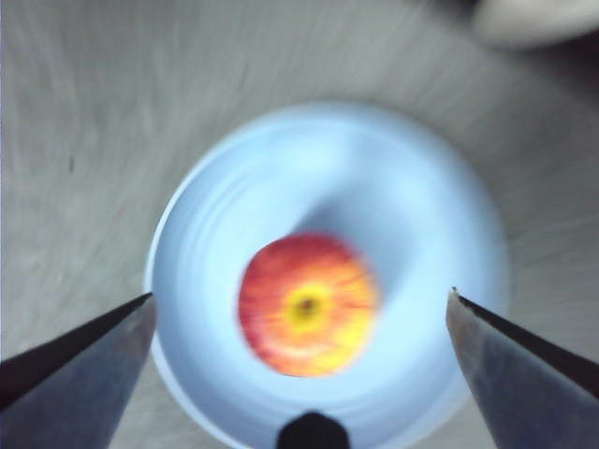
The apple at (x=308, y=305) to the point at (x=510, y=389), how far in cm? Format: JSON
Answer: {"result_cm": 10.8}
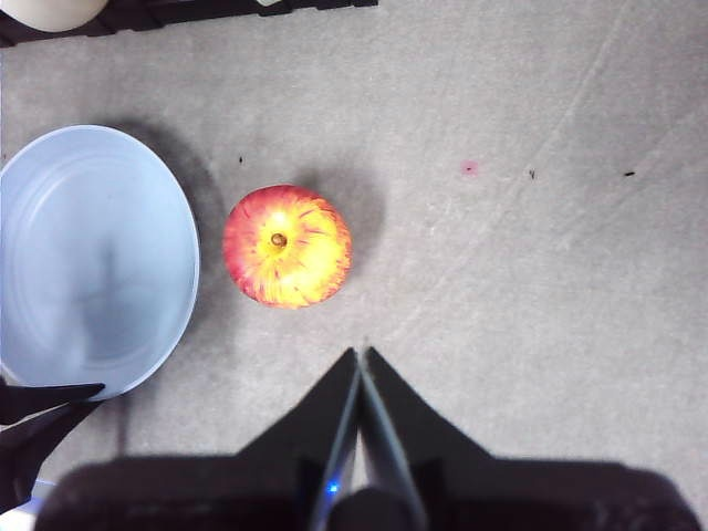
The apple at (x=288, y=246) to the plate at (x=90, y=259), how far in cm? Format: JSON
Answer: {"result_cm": 20.6}
